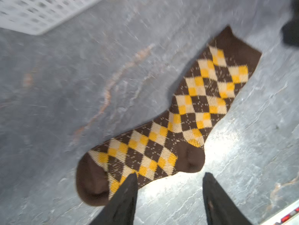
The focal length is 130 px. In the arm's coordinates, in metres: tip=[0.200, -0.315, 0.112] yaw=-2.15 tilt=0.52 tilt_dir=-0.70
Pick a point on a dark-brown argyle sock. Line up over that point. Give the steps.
Dark-brown argyle sock: pixel (180, 122)
Spot straight below the gripper: (162, 148)
Offset right in the picture ≈ 0.025 m
Offset up in the picture ≈ 0.035 m
Picture right, in the arm's axes = (cos(yaw), sin(yaw)) = (cos(-2.15), sin(-2.15)) = (-0.547, -0.837)
Picture up, in the arm's axes = (-sin(yaw), cos(yaw)) = (0.837, -0.547)
Move = offset right × picture right + offset up × picture up = 0.025 × (-0.547, -0.837) + 0.035 × (0.837, -0.547) = (0.016, -0.040) m
New position = tip + move = (0.200, -0.315) + (0.016, -0.040) = (0.216, -0.355) m
Length of the move = √(0.016² + (-0.040)²) = 0.043 m
Lined up already (within 0.02 m)? 0.043 ≥ 0.02, so no
